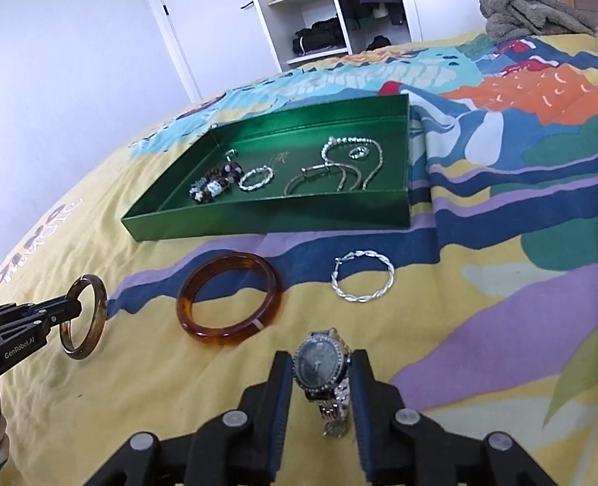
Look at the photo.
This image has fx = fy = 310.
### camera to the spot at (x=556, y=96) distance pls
23.4 centimetres

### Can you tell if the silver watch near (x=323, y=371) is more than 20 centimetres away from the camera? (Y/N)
N

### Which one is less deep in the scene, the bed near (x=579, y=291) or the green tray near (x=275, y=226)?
The bed

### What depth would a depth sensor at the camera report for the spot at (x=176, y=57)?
215.9 centimetres

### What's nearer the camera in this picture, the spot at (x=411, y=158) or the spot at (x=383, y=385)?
The spot at (x=383, y=385)

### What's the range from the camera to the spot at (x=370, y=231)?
21.8 centimetres

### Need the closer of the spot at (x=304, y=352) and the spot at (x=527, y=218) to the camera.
The spot at (x=304, y=352)

